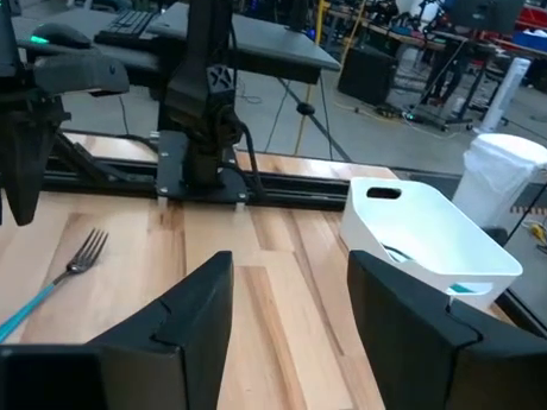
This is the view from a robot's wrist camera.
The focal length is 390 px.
<question>If this photo were rotated 90 degrees counterclockwise, would the slim blue-handled utensil @ x=85, y=259 end up nearer the bottom or top?</question>
<answer>Bottom.</answer>
<question>Sweeping left in the camera image, does the gripper travel toward or away from the slim blue-handled utensil @ x=85, y=259?</question>
<answer>Toward.</answer>
